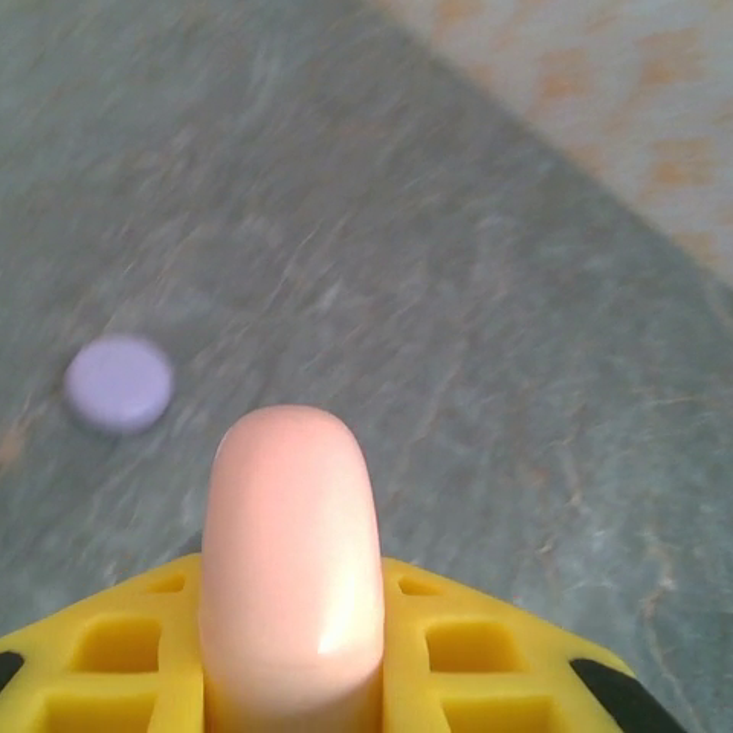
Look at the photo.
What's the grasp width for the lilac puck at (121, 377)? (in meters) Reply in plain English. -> In reality, the lilac puck at (121, 377) is 0.050 metres wide.
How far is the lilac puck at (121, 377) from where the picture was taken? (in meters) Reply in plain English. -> In camera coordinates, the lilac puck at (121, 377) has a depth of 0.283 metres.
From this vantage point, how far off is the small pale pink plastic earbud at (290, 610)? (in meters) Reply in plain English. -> The camera is separated from the small pale pink plastic earbud at (290, 610) by 0.059 metres.
